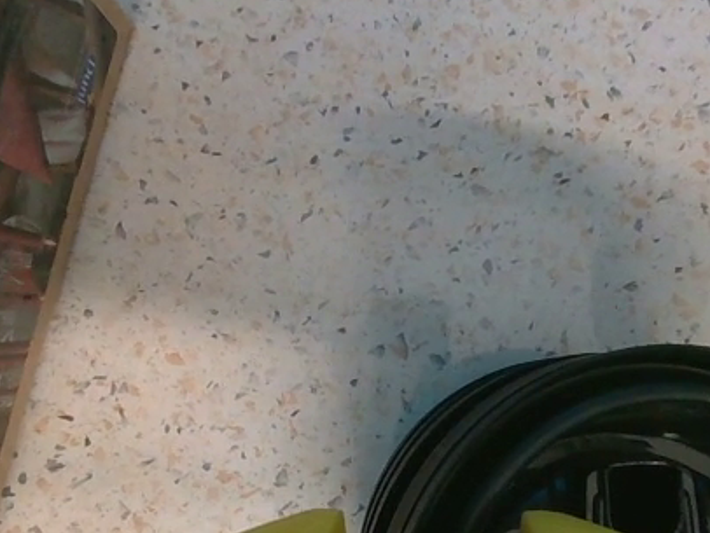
The distance between the lens and point <633, 158> is 16.7cm.
Point <135, 254> has a depth from the camera of 17.1cm.
The z-distance from the camera to point <504, 186> is 16.8cm.
Relative to the camera, point <83, 458> sits at a depth of 16.6cm.
From where the picture was taken, point <630, 128> is about 16.8cm away.
